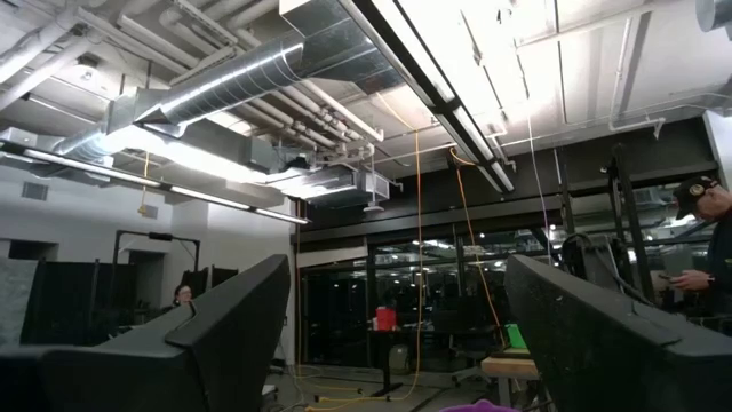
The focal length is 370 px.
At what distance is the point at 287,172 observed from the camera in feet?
15.11

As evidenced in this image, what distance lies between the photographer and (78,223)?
14.533ft

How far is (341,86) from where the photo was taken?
136.72 inches

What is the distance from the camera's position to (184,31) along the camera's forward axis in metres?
2.73

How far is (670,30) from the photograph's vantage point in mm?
2974

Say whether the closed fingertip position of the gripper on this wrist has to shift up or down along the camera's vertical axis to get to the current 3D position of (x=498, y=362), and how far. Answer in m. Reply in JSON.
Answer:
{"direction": "down", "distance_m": 0.786}

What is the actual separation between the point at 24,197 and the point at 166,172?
145.7 centimetres

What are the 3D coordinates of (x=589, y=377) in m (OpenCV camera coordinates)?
(0.044, 0.033, 0.073)

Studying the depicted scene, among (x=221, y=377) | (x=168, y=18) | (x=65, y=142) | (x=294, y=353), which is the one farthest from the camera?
(x=294, y=353)

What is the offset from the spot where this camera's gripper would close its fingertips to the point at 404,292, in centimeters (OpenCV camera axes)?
(47.5, 110.1, 489.9)

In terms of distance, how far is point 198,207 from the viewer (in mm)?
4987

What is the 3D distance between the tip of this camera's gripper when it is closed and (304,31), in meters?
2.28

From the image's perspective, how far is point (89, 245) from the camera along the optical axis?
444.9cm

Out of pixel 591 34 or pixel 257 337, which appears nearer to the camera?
pixel 257 337

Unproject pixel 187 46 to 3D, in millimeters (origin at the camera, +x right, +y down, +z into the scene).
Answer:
(-1439, -1294, 2910)

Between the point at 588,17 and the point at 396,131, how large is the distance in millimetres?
2140

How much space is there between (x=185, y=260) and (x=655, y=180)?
215.20 inches

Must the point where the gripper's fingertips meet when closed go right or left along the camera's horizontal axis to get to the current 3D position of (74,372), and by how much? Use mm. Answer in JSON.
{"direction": "left", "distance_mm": 40}

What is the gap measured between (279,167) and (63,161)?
2033 millimetres

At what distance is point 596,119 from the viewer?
4181mm

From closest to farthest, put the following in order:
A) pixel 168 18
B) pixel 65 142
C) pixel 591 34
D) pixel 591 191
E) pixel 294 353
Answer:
pixel 168 18, pixel 591 34, pixel 65 142, pixel 591 191, pixel 294 353

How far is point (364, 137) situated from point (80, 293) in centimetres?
339.7

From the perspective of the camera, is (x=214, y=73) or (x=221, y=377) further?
(x=214, y=73)

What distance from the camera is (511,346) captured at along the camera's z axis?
7.448 ft

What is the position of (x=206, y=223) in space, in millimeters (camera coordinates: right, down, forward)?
(-2120, 186, 4830)

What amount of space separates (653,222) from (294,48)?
13.100 feet
